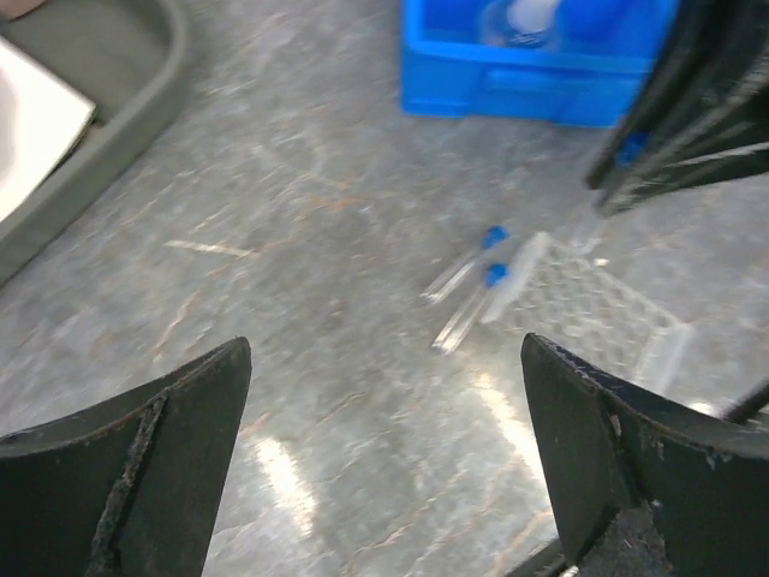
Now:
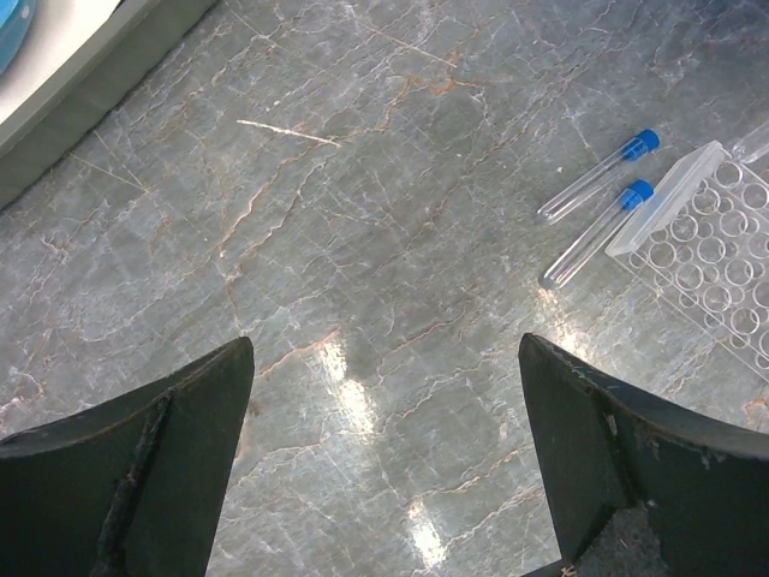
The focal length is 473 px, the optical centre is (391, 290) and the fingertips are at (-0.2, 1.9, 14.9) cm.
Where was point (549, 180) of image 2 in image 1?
[429, 269]
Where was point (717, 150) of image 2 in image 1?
[545, 237]
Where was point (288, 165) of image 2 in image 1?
[214, 276]
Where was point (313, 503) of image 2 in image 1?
out of view
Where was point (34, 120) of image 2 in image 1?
out of view
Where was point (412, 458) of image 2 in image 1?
[344, 520]
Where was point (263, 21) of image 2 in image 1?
[185, 161]
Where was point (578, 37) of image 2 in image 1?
[437, 161]
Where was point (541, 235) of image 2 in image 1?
[428, 313]
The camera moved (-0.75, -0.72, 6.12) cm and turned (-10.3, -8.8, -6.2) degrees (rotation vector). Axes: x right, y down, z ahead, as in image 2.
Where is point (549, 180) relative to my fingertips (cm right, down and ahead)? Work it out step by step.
In image 1: (429, 269)
Lens distortion: small
With the camera's turn undone = (429, 269) rotated by (10.3, 8.8, 6.2) degrees = (512, 189)
Disparity in x = 512 - 549 = -37 px
Pixels from centre = 512 - 391 = 121 px
Depth = (focal length × move right - pixels from centre × move ahead) / disparity = (473 × (-0.75) - 121 × 6.12) / (-37) = (-354.75 - 740.52) / (-37) = -1095.27 / (-37) = 29.6 cm
Right of the camera = (x - centre x) × depth / focal length = (549 - 391) × 29.6 / 473 = 9.9 cm
Down from the camera = (y - centre y) × depth / focal length = (180 - 290) × 29.6 / 473 = -6.9 cm
Offset = (right, down, depth) - fingertips = (9.9, -6.9, 29.6) - (-0.2, 1.9, 14.9) = (10.1, -8.8, 14.7) cm
Between the fingers? no
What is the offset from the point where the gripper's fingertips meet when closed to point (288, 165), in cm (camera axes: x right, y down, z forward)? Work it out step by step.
In image 1: (214, 276)
Lens distortion: small
With the camera's turn undone = (214, 276) rotated by (10.3, 8.8, 6.2) degrees = (297, 177)
Disparity in y = 177 - 165 = 12 px
Pixels from centre = 177 - 290 = -113 px
Depth = (focal length × move down - pixels from centre × move ahead) / disparity = (473 × (-0.72) - (-113) × 6.12) / 12 = (-340.56 - (-691.56)) / 12 = 351 / 12 = 29.2 cm
Right of the camera = (x - centre x) × depth / focal length = (288 - 391) × 29.2 / 473 = -6.4 cm
Down from the camera = (y - centre y) × depth / focal length = (165 - 290) × 29.2 / 473 = -7.7 cm
Offset = (right, down, depth) - fingertips = (-6.4, -7.7, 29.2) - (-0.2, 1.9, 14.9) = (-6.2, -9.6, 14.3) cm
Between the fingers? no
